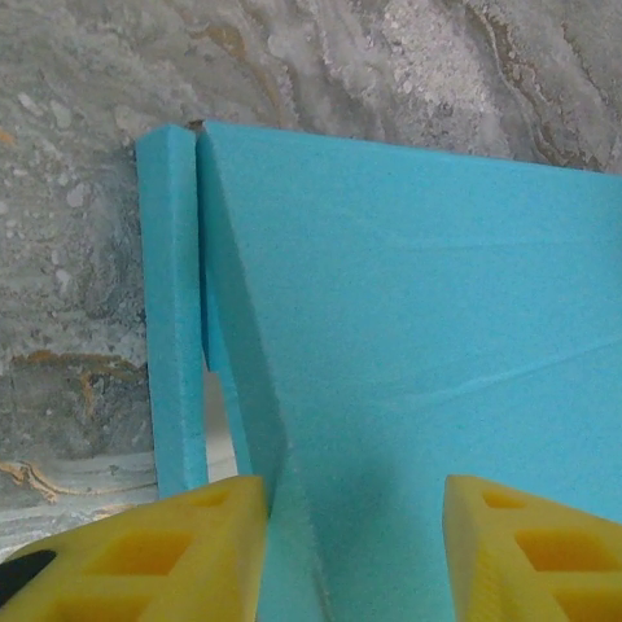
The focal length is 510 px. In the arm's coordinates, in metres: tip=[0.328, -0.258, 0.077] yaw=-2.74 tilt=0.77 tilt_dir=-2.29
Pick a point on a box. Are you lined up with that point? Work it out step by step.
Box: at (445, 337)
Going straight down, the gripper lands at: (354, 503)
Gap right in the picture ≈ 0.036 m
Gap up in the picture ≈ 0.025 m
Picture right, in the arm's axes = (cos(yaw), sin(yaw)) = (cos(-2.74), sin(-2.74)) = (-0.920, -0.391)
Picture up, in the arm's axes = (-sin(yaw), cos(yaw)) = (0.391, -0.920)
Move = gap right · picture right + gap up · picture up = 0.036 · (-0.920, -0.391) + 0.025 · (0.391, -0.920) = (-0.023, -0.037) m
Goal = tip + move = (0.328, -0.258) + (-0.023, -0.037) = (0.305, -0.295) m
Distance to move = √((-0.023)² + (-0.037)²) = 0.044 m
Lined up (within 0.02 m)? 0.044 ≥ 0.02, so no
